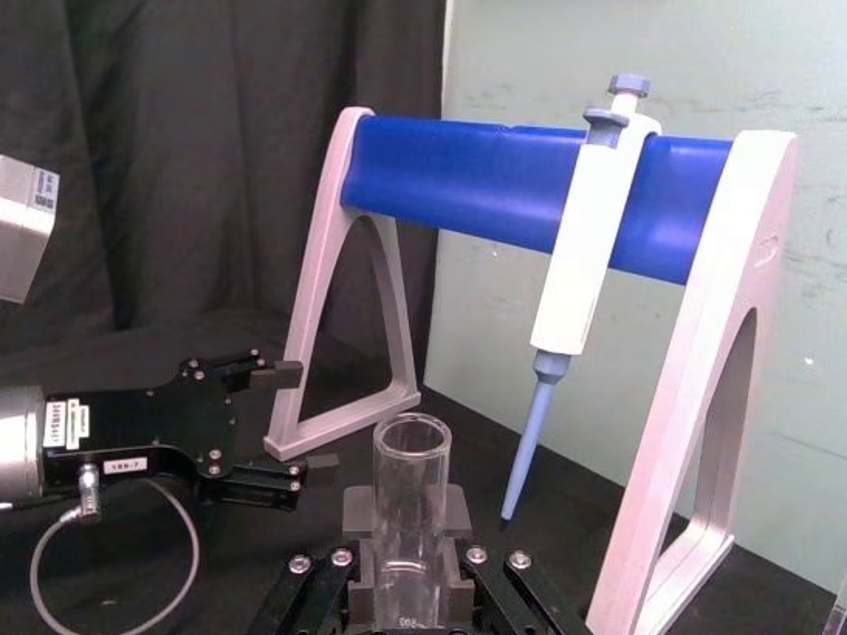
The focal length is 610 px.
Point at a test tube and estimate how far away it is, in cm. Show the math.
Pixel: (411, 442)
Opposite edges: (375, 521), (443, 521)
Span in pixels = 443 - 375 = 68 px
Actual span ≈ 1.6 cm
Depth = focal length * actual span / span in pixels = 610 * 1.6 / 68 = 14.4 cm
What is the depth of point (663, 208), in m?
0.300
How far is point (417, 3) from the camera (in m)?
0.833
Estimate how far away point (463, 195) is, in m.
0.391
